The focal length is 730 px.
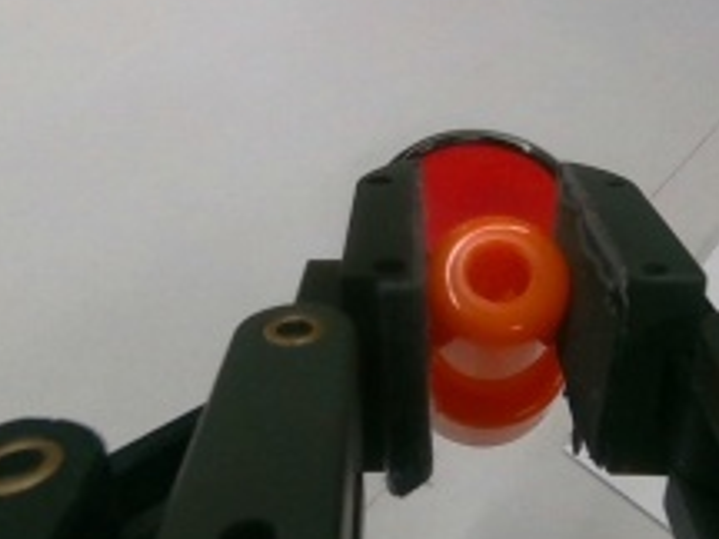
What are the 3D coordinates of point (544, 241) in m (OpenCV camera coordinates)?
(0.027, -0.004, 0.103)

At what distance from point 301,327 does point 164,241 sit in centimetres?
16.2

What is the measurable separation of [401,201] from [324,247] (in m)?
0.131

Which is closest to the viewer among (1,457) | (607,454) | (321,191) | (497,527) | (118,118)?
(1,457)

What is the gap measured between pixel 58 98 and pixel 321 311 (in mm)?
227

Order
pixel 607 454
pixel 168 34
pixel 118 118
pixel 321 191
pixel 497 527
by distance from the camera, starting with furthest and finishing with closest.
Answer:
pixel 168 34
pixel 118 118
pixel 321 191
pixel 497 527
pixel 607 454

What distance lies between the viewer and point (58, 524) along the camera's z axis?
0.185 ft

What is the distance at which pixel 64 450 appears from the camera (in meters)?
0.064

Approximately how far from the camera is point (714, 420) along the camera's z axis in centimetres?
7.0

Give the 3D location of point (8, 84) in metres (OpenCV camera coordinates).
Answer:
(-0.125, -0.066, 0.277)

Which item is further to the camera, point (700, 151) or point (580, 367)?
point (700, 151)

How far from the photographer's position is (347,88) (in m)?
0.280

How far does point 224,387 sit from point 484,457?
13.2cm

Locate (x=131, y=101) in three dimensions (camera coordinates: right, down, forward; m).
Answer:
(-0.081, -0.060, 0.273)

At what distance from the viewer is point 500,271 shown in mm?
104

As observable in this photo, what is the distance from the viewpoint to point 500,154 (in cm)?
24.0

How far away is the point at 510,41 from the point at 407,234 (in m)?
0.233

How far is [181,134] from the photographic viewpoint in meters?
0.262

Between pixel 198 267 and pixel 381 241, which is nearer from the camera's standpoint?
pixel 381 241

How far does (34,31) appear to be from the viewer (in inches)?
11.71

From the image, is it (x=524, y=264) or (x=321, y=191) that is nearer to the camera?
(x=524, y=264)

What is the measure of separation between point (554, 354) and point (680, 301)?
2.9 cm

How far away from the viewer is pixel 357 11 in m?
0.310
